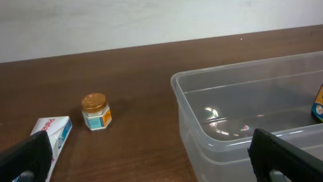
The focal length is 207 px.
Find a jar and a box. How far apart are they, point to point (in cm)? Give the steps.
Jar: at (96, 112), depth ≈ 31.8 cm
Box: at (55, 132), depth ≈ 28.8 cm
Difference in the image plane ≈ 5.4 cm
Depth difference = 31.8 - 28.8 = 3.0 cm
Total distance = √(difference in the image plane² + depth difference²) = √(5.4² + 3.0²) = 6.2 cm
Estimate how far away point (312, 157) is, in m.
0.066
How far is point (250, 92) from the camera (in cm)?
32.0
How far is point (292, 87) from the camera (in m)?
0.330
